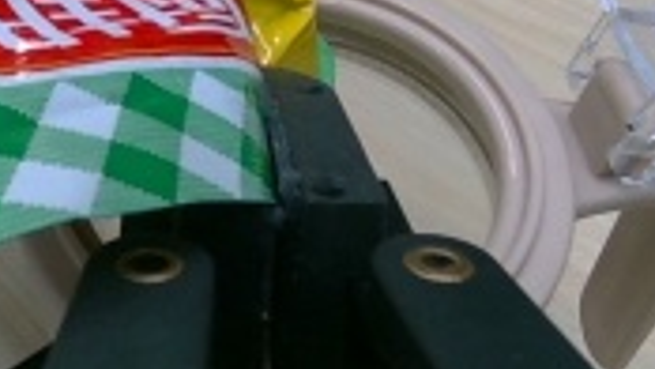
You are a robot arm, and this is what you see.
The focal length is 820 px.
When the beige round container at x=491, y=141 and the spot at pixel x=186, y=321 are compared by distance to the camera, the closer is the spot at pixel x=186, y=321.
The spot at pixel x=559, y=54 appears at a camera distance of two hundred seventy-four millimetres.
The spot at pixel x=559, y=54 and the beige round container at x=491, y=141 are one hundred fifty-eight millimetres apart.
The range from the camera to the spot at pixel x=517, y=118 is one hundred twenty-seven millimetres.
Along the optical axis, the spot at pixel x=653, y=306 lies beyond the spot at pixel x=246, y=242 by eighty-one millimetres.
